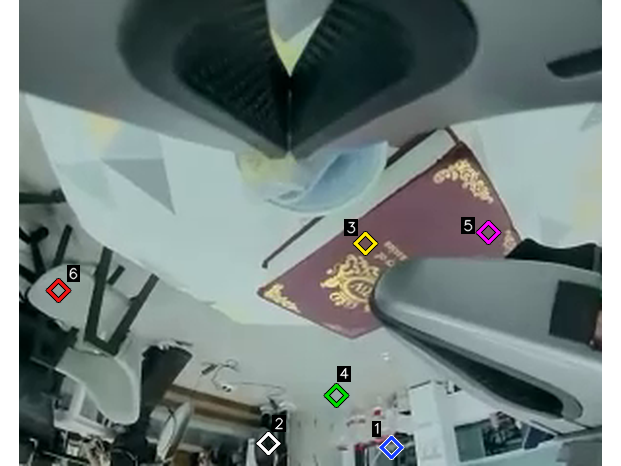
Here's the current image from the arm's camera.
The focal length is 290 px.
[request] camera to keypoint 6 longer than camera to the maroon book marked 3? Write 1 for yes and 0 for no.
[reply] 1
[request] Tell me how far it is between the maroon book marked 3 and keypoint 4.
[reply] About 3005 mm.
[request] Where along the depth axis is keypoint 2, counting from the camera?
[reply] 2501 mm or so.
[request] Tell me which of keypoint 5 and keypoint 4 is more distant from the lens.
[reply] Keypoint 4 is the farther one.
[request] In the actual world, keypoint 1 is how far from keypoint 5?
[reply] They're about 4137 mm apart.
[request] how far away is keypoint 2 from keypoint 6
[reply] Roughly 2677 mm in a straight line.
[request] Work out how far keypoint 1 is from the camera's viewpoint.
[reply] About 3144 mm.
